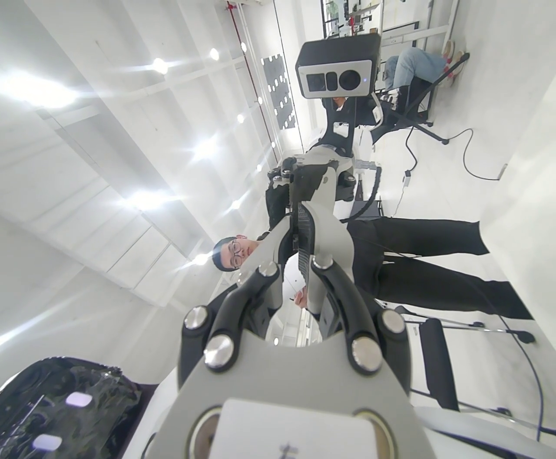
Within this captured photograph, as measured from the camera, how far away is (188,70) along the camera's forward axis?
416.0cm

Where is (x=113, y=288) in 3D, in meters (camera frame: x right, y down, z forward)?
(-2.916, 1.183, 3.112)

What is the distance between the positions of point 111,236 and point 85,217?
0.407 metres

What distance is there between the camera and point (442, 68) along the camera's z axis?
5.162ft

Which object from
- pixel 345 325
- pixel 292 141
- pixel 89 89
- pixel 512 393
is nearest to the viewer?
pixel 345 325

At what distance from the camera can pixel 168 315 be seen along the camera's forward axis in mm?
3786

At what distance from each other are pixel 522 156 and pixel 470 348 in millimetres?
1937

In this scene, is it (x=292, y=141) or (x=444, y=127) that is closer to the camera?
(x=444, y=127)

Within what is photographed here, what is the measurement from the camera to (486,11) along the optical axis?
4.200 feet

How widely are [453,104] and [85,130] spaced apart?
15.181ft

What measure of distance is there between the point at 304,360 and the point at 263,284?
31 mm

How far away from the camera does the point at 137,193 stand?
3.394 metres

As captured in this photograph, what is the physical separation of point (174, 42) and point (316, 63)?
5555 mm

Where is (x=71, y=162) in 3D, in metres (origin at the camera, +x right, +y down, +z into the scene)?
(-3.138, -0.736, 2.724)

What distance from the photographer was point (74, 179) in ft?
8.988

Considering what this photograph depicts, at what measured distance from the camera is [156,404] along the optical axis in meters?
0.351

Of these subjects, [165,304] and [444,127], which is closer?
[444,127]

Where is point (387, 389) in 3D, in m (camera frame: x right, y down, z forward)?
(0.025, 0.047, 0.052)

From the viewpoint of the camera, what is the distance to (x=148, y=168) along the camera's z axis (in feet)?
11.568

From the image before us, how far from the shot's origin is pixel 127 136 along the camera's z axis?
3.254 meters

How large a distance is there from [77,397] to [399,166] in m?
3.787

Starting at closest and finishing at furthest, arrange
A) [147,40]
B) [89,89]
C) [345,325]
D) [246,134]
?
1. [345,325]
2. [89,89]
3. [147,40]
4. [246,134]

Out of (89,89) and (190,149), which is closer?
(89,89)
